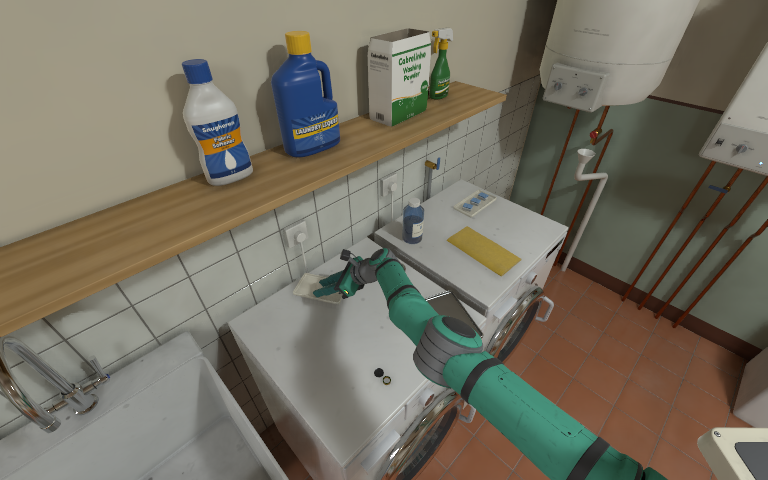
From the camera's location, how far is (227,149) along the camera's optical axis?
826mm

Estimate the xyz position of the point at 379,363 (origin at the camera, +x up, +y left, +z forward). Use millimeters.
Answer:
(-352, 13, 1020)

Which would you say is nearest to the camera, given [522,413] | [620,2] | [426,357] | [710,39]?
[522,413]

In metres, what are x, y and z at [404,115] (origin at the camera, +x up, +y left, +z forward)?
(0.399, -0.066, 1.148)

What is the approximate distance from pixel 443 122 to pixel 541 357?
4.861ft

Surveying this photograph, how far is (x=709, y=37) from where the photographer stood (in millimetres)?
1498

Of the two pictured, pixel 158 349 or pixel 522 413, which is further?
pixel 158 349

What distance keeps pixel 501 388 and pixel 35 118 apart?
3.079 feet

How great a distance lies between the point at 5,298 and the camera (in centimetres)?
59.9

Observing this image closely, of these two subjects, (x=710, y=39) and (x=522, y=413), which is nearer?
(x=522, y=413)

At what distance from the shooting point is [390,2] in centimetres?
108.4

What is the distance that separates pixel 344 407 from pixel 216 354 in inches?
22.70

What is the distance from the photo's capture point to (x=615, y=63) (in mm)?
1363

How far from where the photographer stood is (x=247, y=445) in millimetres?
1134

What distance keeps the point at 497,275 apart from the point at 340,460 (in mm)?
780

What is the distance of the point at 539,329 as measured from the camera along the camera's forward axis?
211.6 cm

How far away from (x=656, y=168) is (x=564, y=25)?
942 mm

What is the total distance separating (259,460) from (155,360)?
0.435m

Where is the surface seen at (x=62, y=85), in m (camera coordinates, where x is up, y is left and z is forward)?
(0.285, 0.594, 0.661)

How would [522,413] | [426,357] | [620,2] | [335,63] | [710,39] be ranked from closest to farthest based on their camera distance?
[522,413] → [426,357] → [335,63] → [620,2] → [710,39]

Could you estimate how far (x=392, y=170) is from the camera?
1461 millimetres

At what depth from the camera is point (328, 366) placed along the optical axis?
101.4cm
